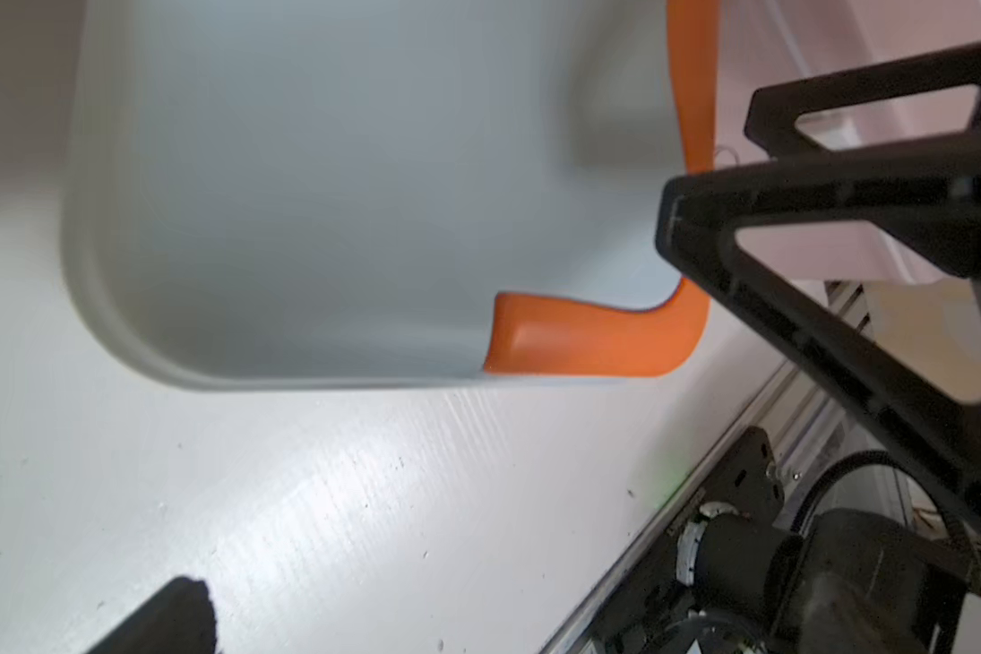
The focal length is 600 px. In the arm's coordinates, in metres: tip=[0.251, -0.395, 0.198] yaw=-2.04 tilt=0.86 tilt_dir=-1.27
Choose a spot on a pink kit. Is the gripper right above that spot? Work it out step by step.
Pink kit: at (854, 12)
Spot straight below the gripper: (218, 442)
Error right in the picture ≈ 0.185 m
Error up in the picture ≈ 0.157 m
Picture right, in the arm's axes = (cos(yaw), sin(yaw)) = (cos(-2.04), sin(-2.04)) = (-0.452, -0.892)
Picture up, in the arm's axes = (-sin(yaw), cos(yaw)) = (0.892, -0.452)
Move = error right × picture right + error up × picture up = 0.185 × (-0.452, -0.892) + 0.157 × (0.892, -0.452) = (0.056, -0.236) m
Target = tip + move = (0.251, -0.395) + (0.056, -0.236) = (0.307, -0.631) m
Distance to move = √(0.056² + (-0.236)²) = 0.243 m
Lined up (within 0.02 m)? 0.243 ≥ 0.02, so no
